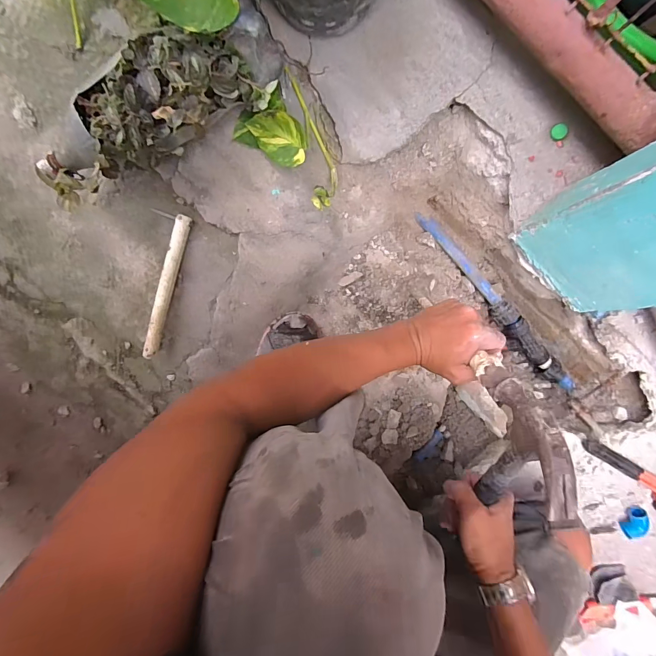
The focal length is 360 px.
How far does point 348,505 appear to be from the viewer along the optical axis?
0.163m

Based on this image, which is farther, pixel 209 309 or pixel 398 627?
pixel 209 309

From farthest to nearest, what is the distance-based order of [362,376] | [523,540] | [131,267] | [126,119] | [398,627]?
[131,267] > [523,540] > [126,119] > [362,376] > [398,627]

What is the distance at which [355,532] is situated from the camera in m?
0.155

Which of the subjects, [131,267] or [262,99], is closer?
[262,99]

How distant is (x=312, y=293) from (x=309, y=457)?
0.425 metres

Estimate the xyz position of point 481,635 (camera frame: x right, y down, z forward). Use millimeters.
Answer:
(183, 368, 415)

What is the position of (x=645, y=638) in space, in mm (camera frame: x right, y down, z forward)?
(534, 521, 577)

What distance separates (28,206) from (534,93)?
0.757 metres

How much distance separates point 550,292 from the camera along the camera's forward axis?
56.7 centimetres

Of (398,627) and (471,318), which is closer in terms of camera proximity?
(398,627)

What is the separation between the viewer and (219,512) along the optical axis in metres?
0.190

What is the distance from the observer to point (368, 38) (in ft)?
1.539

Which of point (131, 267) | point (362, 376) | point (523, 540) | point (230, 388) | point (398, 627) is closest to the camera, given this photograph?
point (398, 627)

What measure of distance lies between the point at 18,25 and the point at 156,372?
0.525 m

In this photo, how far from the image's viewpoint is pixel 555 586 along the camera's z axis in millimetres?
450

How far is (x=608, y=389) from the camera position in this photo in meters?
0.637

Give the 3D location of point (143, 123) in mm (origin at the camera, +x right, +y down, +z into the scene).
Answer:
(-222, -247, 438)

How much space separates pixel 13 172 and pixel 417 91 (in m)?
0.619

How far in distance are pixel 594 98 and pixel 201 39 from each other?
1.453 ft

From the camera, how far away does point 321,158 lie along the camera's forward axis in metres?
0.523

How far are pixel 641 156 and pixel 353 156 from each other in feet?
1.095

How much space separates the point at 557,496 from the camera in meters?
0.299
